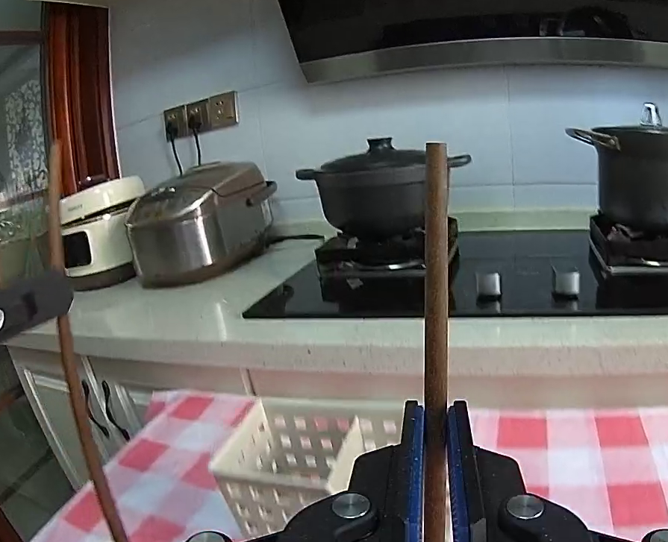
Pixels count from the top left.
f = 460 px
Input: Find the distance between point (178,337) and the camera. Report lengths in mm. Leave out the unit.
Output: 644
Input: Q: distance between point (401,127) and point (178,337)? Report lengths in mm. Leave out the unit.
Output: 683
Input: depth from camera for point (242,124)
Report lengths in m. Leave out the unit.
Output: 1.163
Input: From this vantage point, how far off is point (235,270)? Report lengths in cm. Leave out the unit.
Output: 95.4
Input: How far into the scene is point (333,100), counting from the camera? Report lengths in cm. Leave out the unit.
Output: 106.1
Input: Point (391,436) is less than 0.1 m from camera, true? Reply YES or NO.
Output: NO
